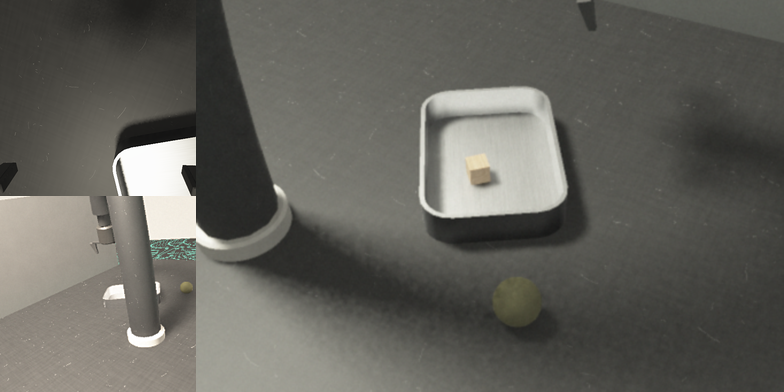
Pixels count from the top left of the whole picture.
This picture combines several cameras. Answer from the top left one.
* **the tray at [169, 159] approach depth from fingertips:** 12 cm
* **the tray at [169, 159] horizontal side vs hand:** Right
